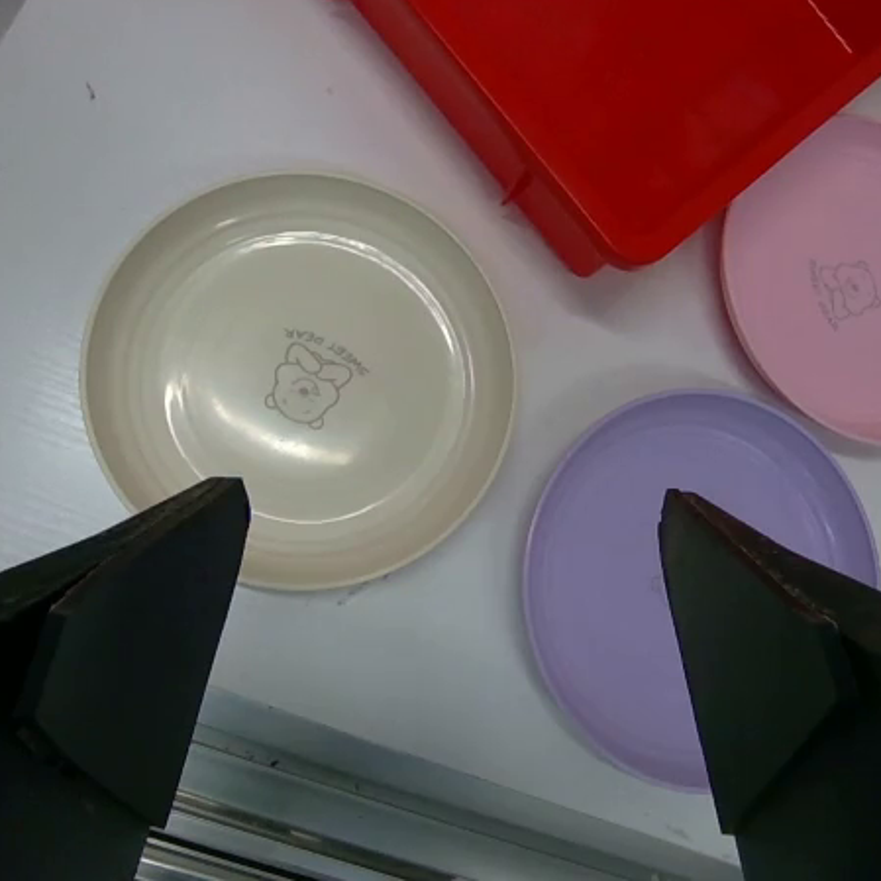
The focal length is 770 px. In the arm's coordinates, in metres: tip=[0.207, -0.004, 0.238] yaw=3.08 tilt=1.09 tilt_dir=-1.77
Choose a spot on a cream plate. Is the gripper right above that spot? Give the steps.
Cream plate: at (299, 375)
Where the gripper would land: (348, 541)
Offset right in the image ~ -0.027 m
Offset up in the image ~ 0.078 m
Image right, in the arm's axes = (cos(yaw), sin(yaw)) = (cos(3.08), sin(3.08)) = (-0.998, 0.062)
Image up, in the arm's axes = (-sin(yaw), cos(yaw)) = (-0.062, -0.998)
Move = offset right * image right + offset up * image up = -0.027 * (-0.998, 0.062) + 0.078 * (-0.062, -0.998) = (0.022, -0.080) m
Target = tip + move = (0.207, -0.004) + (0.022, -0.080) = (0.229, -0.084) m
Distance to move = sqrt(0.022**2 + (-0.080)**2) = 0.083 m
Lined up (within 0.02 m)? 0.083 >= 0.02, so no
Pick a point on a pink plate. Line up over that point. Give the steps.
Pink plate: at (868, 277)
Where the gripper would land: (348, 541)
Offset right in the image ~ 0.304 m
Offset up in the image ~ 0.161 m
Image right, in the arm's axes = (cos(yaw), sin(yaw)) = (cos(3.08), sin(3.08)) = (-0.998, 0.062)
Image up, in the arm's axes = (-sin(yaw), cos(yaw)) = (-0.062, -0.998)
Move = offset right * image right + offset up * image up = 0.304 * (-0.998, 0.062) + 0.161 * (-0.062, -0.998) = (-0.313, -0.142) m
Target = tip + move = (0.207, -0.004) + (-0.313, -0.142) = (-0.106, -0.146) m
Distance to move = sqrt((-0.313)**2 + (-0.142)**2) = 0.344 m
Lined up before the move (within 0.02 m)? 0.344 >= 0.02, so no
